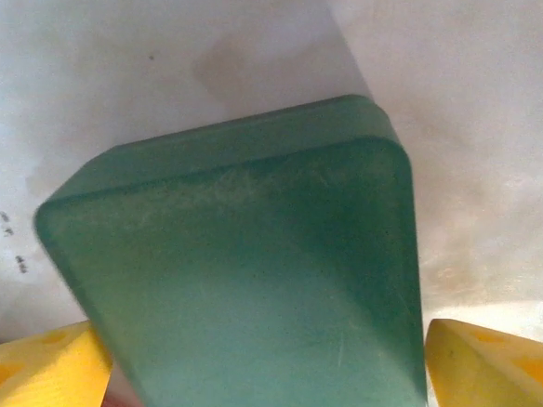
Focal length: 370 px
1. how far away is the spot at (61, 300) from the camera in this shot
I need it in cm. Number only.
11.1
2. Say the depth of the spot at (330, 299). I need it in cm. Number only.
7.1
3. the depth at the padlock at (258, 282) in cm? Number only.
not in frame
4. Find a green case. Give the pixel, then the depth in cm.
(248, 280), 6.9 cm
